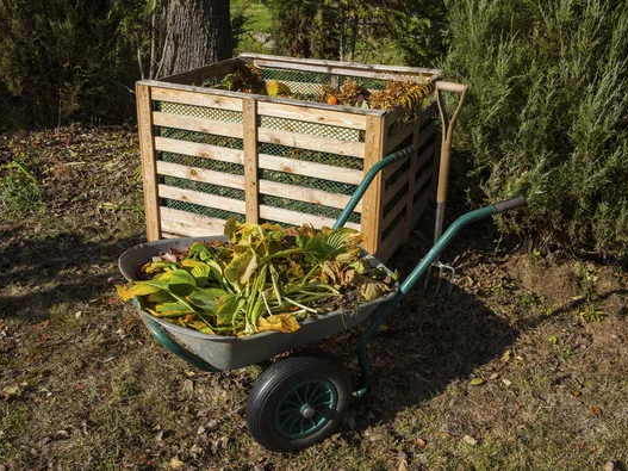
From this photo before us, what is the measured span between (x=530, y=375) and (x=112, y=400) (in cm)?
229

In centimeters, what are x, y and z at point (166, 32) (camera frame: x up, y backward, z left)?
(186, -649, 136)

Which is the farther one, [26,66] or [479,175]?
[26,66]

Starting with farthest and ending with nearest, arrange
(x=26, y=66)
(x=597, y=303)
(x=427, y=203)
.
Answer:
(x=26, y=66) > (x=427, y=203) > (x=597, y=303)

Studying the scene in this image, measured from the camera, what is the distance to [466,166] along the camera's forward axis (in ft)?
16.4

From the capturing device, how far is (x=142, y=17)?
7420mm

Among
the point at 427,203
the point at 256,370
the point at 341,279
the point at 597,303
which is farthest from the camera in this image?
the point at 427,203

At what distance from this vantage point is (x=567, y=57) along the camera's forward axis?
172 inches

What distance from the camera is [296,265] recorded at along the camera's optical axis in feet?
10.7

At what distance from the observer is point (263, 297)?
3043 millimetres

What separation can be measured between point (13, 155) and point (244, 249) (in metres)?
4.35

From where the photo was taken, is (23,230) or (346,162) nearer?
(346,162)

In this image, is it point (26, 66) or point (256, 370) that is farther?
point (26, 66)

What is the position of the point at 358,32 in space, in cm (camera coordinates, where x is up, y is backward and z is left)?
(207, -721, -45)

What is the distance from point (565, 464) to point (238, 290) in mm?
1752

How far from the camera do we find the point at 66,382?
3.85 m

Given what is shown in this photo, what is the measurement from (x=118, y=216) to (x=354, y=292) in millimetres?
3203

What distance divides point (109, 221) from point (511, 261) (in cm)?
317

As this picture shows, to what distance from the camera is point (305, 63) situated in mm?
5426

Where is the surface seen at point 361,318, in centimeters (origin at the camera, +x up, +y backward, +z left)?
(-38, -321, -22)

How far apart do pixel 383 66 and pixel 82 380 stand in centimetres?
300

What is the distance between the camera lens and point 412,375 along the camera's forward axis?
3957mm

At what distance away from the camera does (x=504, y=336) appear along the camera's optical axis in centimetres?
432
